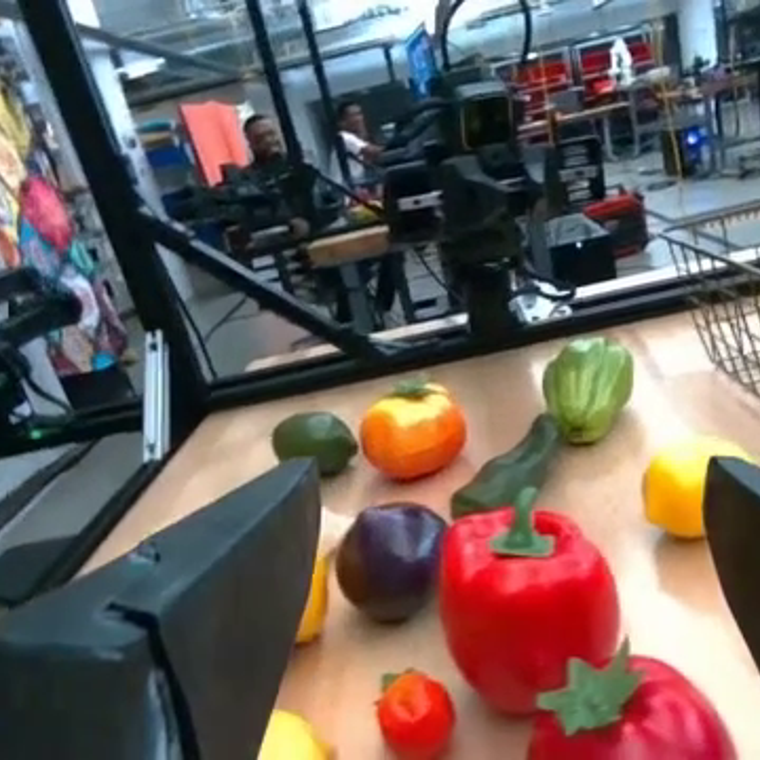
How broad is the orange tomato located at (412, 431) in inches? Answer: 3.1 in
How far is the smaller red tomato located at (416, 714) from the red pepper located at (528, 611) in inches? Answer: 2.6 in
Which is nearer to the camera, would you say: the orange tomato located at (412, 431) or the smaller red tomato located at (416, 714)? Answer: the smaller red tomato
